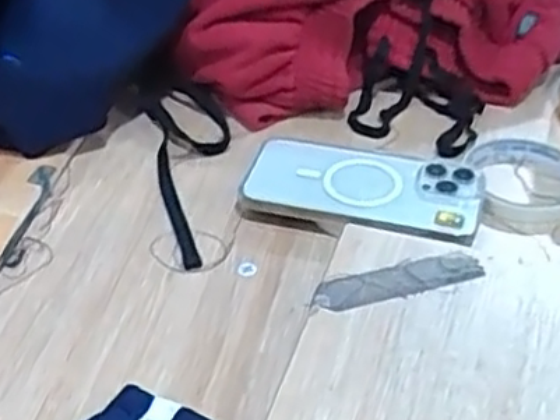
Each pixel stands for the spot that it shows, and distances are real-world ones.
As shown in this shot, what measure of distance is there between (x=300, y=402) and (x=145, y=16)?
34.8 centimetres

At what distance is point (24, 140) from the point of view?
65.4cm

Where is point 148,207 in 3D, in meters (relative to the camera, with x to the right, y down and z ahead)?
(-0.095, -0.002, 0.614)

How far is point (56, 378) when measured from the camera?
0.487m

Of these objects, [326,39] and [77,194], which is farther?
[326,39]

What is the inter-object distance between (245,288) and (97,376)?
0.376 ft

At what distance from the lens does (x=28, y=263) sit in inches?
22.18

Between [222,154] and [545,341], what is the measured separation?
0.299 metres

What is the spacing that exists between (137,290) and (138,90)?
0.249 m

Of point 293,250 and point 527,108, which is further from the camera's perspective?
point 527,108

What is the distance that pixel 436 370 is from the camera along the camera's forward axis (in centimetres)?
44.4

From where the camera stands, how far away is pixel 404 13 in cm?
71.3

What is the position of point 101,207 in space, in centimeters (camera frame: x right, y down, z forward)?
(-12.9, -0.2, 61.0)

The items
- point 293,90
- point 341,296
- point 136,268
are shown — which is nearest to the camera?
point 341,296

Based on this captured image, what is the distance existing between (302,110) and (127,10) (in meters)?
0.158

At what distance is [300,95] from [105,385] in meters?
0.303

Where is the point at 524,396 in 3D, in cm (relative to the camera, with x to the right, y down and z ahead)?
(12.1, 9.3, 43.0)

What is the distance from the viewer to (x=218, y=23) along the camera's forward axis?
68.2cm

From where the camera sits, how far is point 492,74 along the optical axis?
2.340 ft

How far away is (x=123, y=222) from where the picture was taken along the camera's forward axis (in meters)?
0.600

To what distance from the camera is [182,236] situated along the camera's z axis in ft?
1.913

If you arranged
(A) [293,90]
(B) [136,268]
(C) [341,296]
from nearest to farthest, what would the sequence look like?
(C) [341,296]
(B) [136,268]
(A) [293,90]
